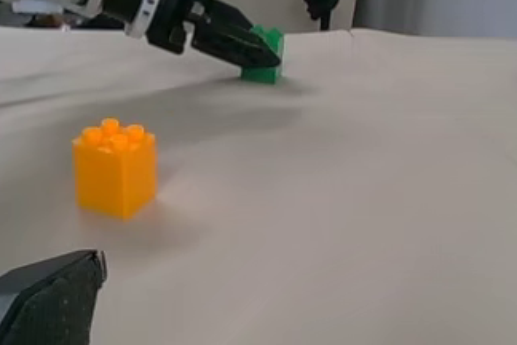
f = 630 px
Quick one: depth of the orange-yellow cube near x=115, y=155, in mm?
It's about 326 millimeters away.
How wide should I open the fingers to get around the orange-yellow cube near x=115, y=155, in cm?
Close to 4.4 centimeters.
